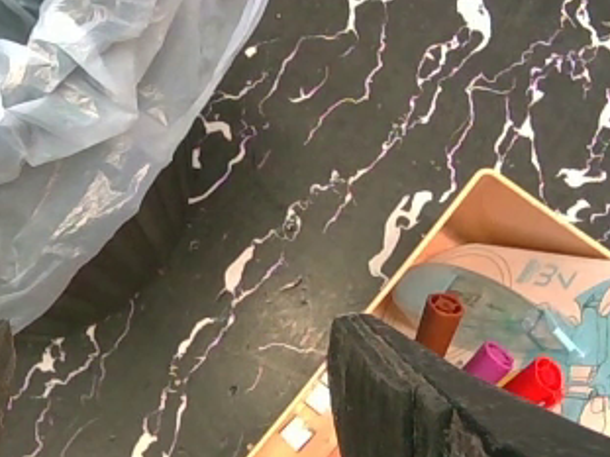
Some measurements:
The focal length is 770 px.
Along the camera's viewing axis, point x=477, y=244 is three hundred eighty-one millimetres out.
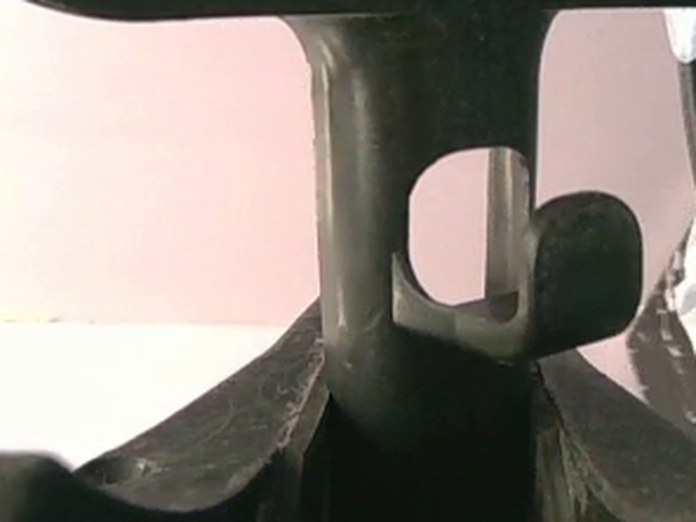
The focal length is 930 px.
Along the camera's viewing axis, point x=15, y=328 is eight hundred nine millimetres out.
